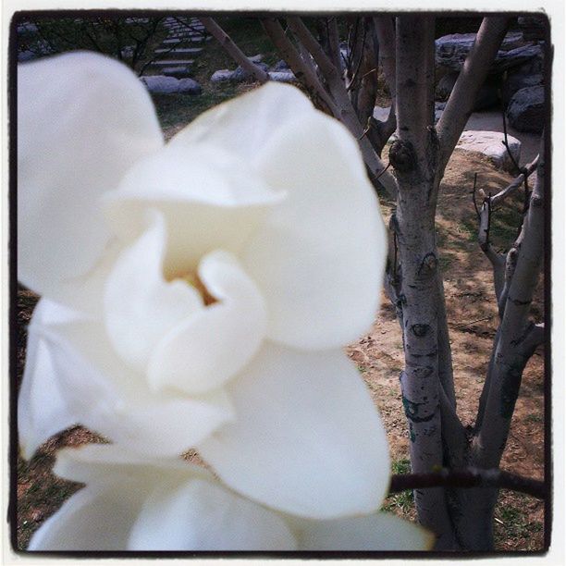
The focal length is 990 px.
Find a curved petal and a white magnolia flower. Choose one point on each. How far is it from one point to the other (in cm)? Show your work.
Curved petal: at (73, 159), depth ≈ 26.1 cm
White magnolia flower: at (199, 282), depth ≈ 26.2 cm
Offset across the image ≈ 4.6 cm
Depth offset = 26.2 - 26.1 = 0.1 cm
Straight-line distance = √(offset across the image² + depth offset²) = √(4.6² + 0.1²) = 4.6 cm
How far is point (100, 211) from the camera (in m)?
0.261
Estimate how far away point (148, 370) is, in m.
0.247
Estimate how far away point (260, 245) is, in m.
0.260
